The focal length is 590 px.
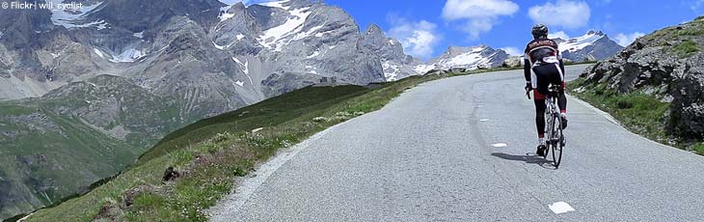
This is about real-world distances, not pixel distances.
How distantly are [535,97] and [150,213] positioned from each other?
8327 mm

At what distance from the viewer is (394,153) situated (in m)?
14.1

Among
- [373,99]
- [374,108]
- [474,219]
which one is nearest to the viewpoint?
[474,219]

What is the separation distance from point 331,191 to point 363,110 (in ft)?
61.0

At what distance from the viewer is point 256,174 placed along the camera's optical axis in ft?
40.4

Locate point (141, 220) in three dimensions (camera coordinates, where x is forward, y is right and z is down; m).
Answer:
(8.41, -2.99, 1.55)

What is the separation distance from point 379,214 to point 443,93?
31.8 meters

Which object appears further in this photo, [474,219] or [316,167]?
[316,167]

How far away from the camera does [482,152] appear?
14.0m

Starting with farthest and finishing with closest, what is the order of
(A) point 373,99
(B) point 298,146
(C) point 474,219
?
1. (A) point 373,99
2. (B) point 298,146
3. (C) point 474,219

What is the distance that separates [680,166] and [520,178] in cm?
381

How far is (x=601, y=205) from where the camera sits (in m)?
8.80

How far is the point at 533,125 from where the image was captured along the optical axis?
19.3 meters

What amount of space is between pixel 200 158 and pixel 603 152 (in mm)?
9252

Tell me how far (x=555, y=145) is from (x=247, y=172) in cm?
633

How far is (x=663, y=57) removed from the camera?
2438 centimetres

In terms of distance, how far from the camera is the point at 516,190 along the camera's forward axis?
9.84 metres

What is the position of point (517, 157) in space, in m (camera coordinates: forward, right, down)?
(13.09, 3.65, 1.03)

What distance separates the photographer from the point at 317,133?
19.7 meters

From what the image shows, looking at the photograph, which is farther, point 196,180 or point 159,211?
point 196,180

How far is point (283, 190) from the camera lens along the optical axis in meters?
10.5

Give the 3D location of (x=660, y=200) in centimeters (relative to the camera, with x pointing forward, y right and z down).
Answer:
(905, 470, 136)
